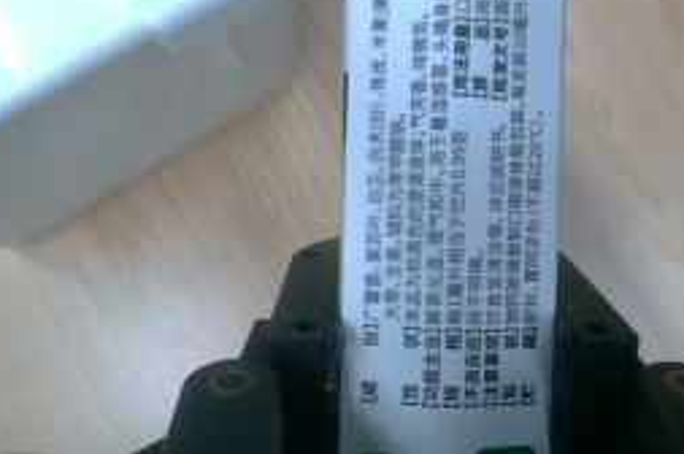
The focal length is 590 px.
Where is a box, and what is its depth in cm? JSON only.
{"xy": [452, 209], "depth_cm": 8.0}
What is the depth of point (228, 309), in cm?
26.4
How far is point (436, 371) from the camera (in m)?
0.080
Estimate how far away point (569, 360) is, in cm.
7.9
